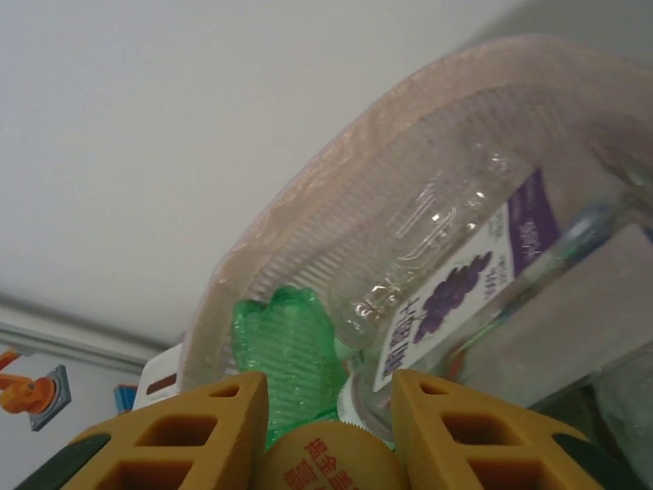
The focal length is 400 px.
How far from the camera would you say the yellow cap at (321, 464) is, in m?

approximately 0.071m

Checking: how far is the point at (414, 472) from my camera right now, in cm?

approximately 7.4cm

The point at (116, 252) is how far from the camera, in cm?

approximately 61.8cm

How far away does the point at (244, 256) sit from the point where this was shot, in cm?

approximately 24.7cm

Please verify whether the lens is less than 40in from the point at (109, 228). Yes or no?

yes

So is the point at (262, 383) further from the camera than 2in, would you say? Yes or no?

yes

